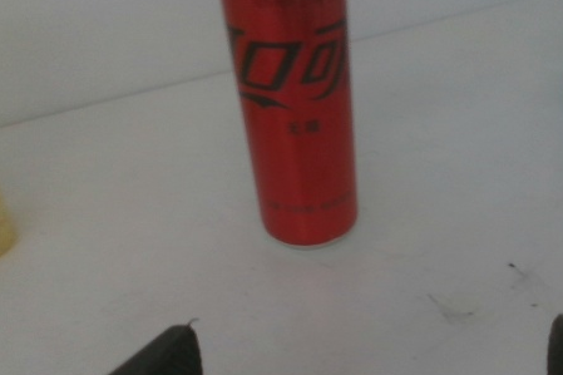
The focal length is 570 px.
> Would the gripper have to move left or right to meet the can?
Left.
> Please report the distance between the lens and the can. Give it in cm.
27.2 centimetres.
